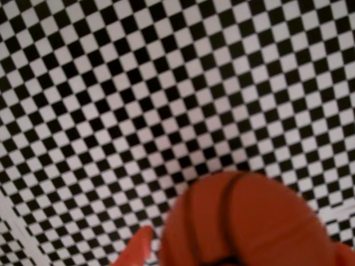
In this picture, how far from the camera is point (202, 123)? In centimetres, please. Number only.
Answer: 11.4
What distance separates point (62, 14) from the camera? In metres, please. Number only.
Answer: 0.100
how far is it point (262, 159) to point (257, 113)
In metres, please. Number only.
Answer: 0.029
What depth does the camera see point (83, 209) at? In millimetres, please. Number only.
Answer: 127
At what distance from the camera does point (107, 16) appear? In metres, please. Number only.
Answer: 0.101
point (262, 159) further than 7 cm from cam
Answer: yes
